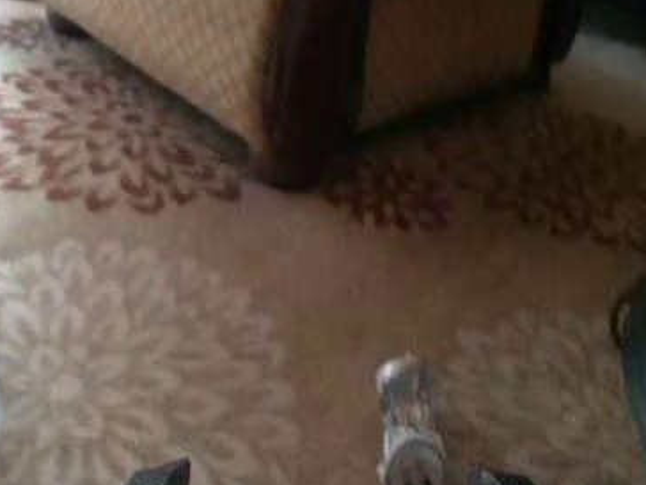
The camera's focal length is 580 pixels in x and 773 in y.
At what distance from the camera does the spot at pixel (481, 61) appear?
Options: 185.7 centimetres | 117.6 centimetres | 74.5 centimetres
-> 117.6 centimetres
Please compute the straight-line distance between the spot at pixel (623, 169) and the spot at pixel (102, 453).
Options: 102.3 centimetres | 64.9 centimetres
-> 102.3 centimetres
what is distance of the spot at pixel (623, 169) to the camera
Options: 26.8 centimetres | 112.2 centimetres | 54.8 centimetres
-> 112.2 centimetres
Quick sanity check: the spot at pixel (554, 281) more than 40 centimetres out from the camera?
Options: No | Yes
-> Yes
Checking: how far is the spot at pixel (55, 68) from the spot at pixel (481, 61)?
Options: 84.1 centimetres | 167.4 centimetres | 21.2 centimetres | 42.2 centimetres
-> 84.1 centimetres
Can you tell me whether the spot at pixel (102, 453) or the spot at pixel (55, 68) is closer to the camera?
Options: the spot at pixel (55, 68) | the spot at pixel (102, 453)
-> the spot at pixel (102, 453)
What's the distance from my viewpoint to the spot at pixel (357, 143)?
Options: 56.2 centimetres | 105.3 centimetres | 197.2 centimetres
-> 105.3 centimetres
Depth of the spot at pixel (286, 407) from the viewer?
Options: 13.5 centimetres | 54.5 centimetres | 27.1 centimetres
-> 54.5 centimetres
